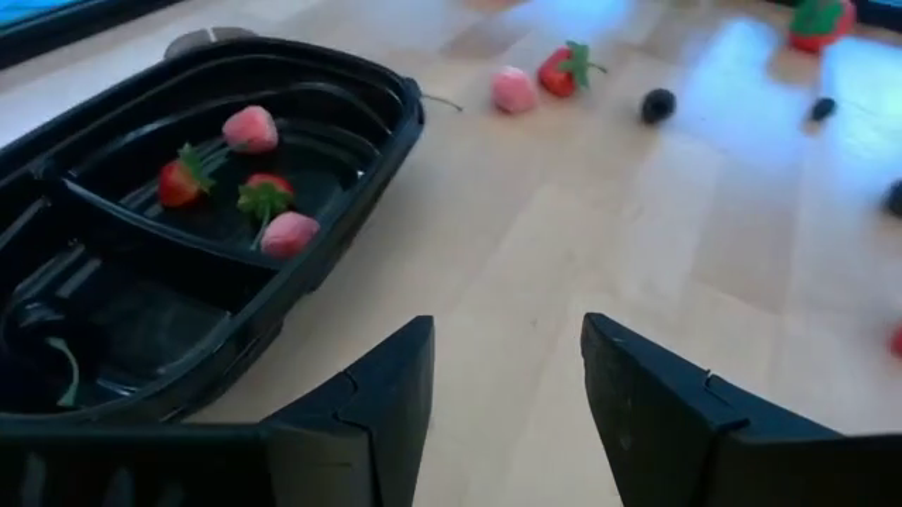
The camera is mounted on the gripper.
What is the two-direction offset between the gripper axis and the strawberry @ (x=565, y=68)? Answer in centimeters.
right by 6.9 centimeters and up by 7.2 centimeters
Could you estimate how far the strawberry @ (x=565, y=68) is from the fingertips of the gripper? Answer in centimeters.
27.8 centimeters
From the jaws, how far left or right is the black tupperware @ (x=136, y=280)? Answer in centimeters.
left by 16.0 centimeters
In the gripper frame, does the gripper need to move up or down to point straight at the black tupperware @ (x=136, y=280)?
down
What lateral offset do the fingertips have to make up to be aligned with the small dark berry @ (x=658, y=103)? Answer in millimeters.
right by 131 millimeters
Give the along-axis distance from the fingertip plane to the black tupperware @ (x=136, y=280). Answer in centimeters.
9.8 centimeters
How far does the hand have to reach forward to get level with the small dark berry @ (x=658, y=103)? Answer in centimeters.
23.9 centimeters
